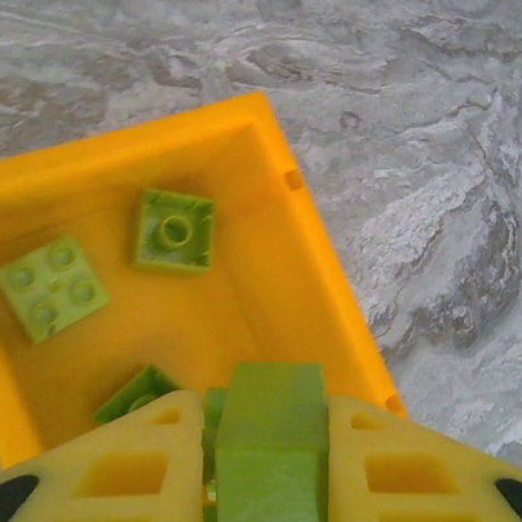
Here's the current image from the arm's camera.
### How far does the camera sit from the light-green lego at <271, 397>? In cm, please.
8.7

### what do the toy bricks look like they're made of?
hard plastic

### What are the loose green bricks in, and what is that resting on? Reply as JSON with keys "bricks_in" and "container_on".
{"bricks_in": "yellow-orange bin", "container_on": "grey marbled surface"}

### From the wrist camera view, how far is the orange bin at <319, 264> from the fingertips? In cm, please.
9.3

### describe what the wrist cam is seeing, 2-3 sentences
The gripper's two yellow fingers are at the bottom of the view with a green block between them. Behind them is a yellow-orange bin with several green toy bricks inside. The bin sits on a grey, marble-patterned surface.

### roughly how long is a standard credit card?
A standard credit card is about 8.6 cm long.

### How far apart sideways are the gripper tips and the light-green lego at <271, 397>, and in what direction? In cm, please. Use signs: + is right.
0.1

